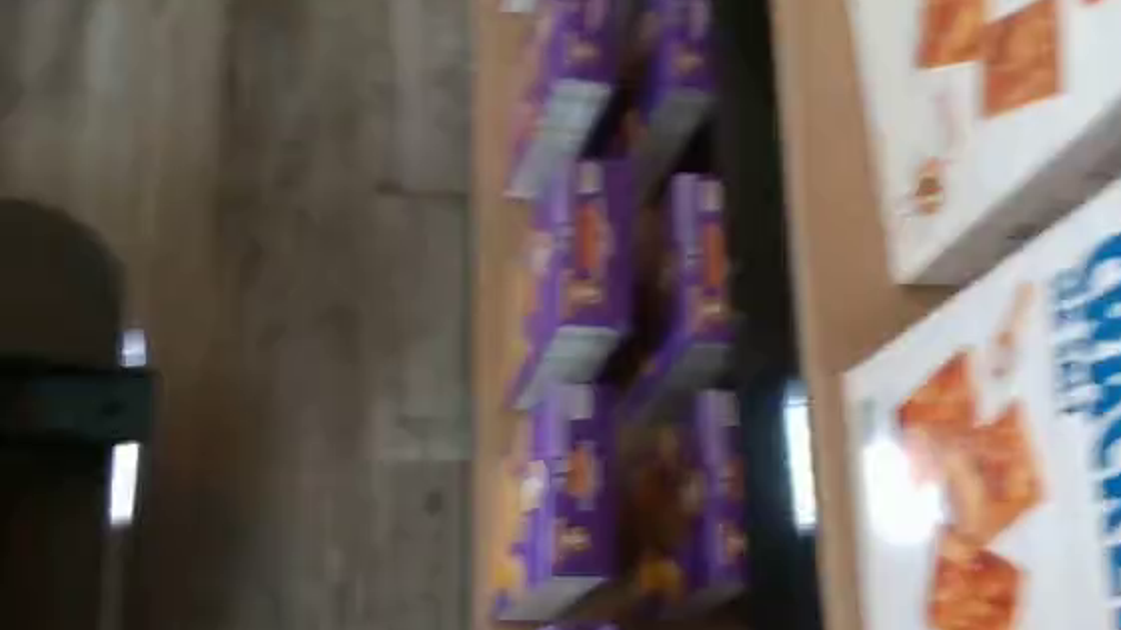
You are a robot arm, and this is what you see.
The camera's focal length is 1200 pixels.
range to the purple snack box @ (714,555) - 85 centimeters
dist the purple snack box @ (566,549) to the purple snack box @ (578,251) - 22 centimeters
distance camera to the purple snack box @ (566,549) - 81 centimeters
